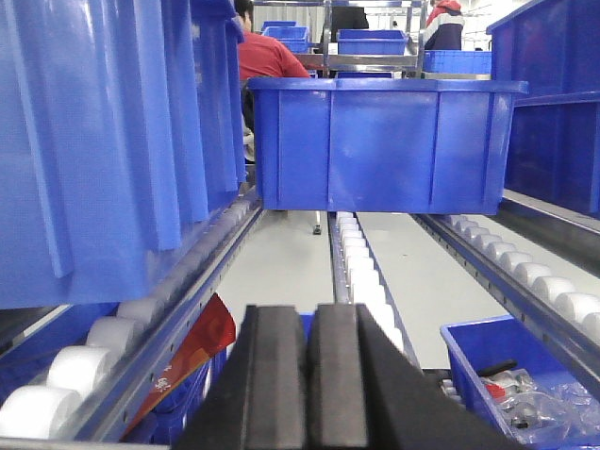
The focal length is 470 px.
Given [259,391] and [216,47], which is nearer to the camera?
[259,391]

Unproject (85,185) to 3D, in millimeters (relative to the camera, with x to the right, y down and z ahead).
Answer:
(-105, -20, 232)

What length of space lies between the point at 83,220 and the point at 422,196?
1.543 feet

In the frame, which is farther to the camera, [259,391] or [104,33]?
[104,33]

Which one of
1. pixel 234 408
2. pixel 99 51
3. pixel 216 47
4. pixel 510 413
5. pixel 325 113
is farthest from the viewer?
pixel 510 413

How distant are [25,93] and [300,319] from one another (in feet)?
0.59

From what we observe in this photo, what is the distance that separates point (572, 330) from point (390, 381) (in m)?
0.29

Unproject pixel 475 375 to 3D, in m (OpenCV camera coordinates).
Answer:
(0.365, 0.313, 0.999)

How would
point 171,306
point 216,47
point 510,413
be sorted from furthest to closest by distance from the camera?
point 510,413
point 216,47
point 171,306

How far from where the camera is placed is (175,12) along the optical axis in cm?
30.5

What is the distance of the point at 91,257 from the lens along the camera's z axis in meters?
0.24

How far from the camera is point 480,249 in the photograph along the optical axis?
470 millimetres

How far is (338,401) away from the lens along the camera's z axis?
8.2 centimetres

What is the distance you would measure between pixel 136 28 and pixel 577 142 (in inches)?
22.44

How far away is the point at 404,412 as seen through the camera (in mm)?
73

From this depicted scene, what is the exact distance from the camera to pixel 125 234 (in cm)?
24.2

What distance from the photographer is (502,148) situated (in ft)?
1.95

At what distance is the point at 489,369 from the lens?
1112mm

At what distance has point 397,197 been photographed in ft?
2.04

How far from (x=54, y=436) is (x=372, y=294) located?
0.28 m

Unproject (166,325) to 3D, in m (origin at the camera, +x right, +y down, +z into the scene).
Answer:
(-0.090, 0.068, 0.322)

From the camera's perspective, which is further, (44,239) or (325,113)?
(325,113)

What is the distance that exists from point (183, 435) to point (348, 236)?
1.702 feet
